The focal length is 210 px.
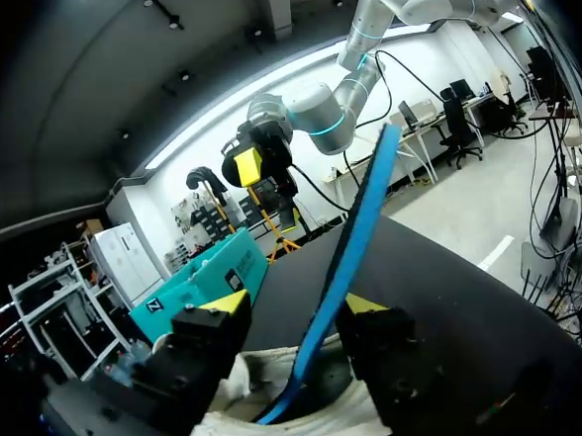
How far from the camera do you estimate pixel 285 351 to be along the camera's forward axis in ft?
0.50

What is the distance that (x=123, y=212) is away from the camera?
2.79 m

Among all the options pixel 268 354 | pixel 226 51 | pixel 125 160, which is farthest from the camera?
pixel 125 160

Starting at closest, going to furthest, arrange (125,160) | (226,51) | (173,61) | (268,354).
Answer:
1. (268,354)
2. (173,61)
3. (226,51)
4. (125,160)

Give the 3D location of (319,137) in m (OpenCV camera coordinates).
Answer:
(0.063, -0.180, 0.443)

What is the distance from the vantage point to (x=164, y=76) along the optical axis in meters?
2.19

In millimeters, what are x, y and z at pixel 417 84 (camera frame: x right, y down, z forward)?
(2220, -2355, 2605)

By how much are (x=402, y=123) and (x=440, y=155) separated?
0.91 metres

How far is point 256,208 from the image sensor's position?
2.87 m

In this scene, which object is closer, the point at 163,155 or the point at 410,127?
the point at 410,127

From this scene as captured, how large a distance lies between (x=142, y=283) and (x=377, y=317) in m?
3.45

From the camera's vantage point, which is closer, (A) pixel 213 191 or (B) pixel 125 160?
(A) pixel 213 191

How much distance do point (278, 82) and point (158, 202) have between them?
3.09m

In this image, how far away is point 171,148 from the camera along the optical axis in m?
2.92

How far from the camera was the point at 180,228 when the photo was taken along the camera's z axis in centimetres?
350.9

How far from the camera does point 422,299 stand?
8.52 inches

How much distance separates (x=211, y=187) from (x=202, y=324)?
9.233ft

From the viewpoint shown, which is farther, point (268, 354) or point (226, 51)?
point (226, 51)

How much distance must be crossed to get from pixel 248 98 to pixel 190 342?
3560mm

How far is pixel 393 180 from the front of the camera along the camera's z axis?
10.172 ft

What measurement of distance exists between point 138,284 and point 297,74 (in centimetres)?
408.6

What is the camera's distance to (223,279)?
1.417 ft

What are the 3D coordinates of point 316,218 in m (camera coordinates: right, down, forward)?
(0.403, 0.015, 3.318)
